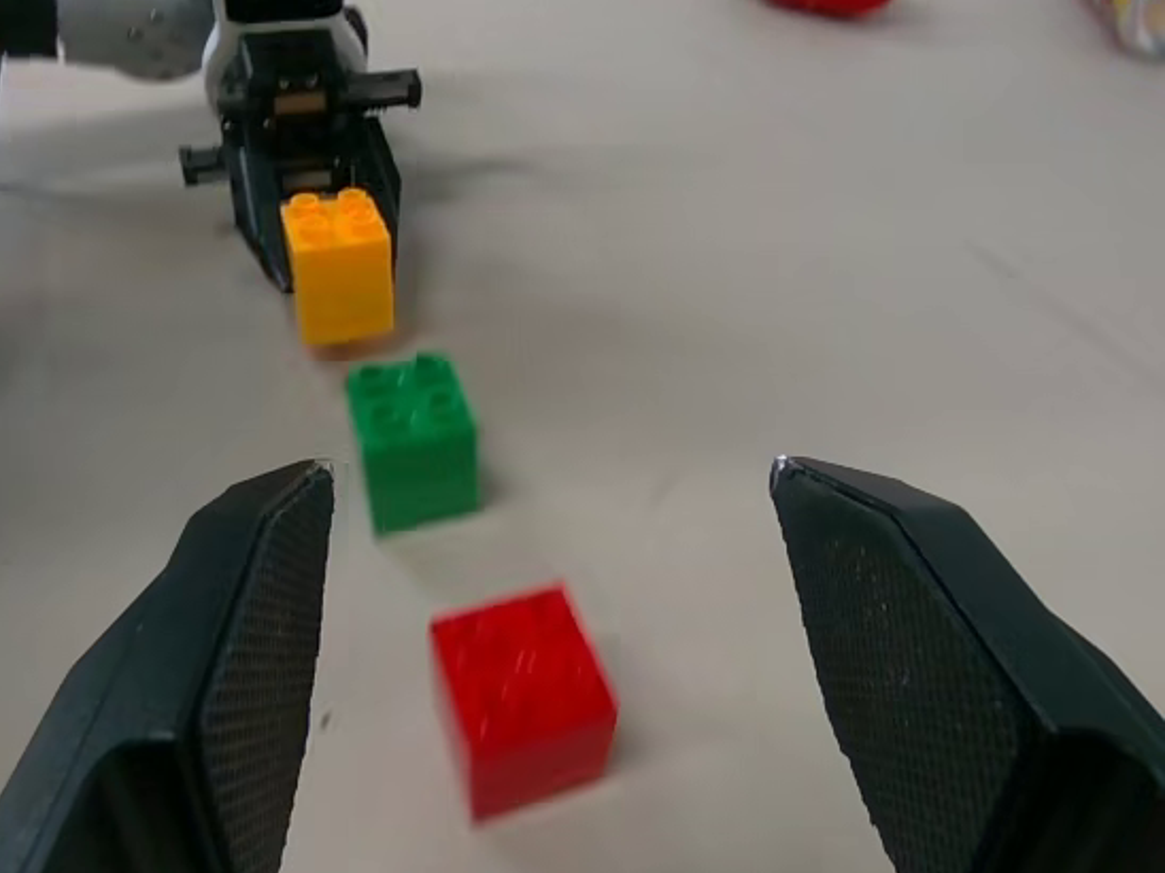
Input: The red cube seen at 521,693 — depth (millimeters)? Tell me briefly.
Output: The estimated depth of the red cube seen at 521,693 from the camera is 169 mm.
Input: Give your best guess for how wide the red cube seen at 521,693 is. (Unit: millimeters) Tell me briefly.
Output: For the red cube seen at 521,693, the width is 32 mm.
